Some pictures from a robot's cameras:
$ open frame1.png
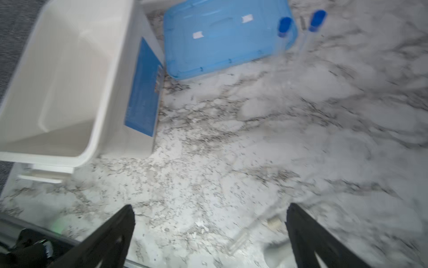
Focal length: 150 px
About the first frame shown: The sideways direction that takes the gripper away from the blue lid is left.
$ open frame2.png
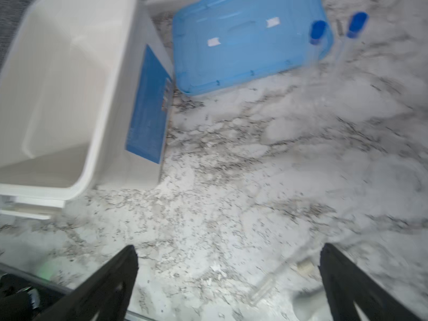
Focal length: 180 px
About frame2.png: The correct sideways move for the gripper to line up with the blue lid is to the right.
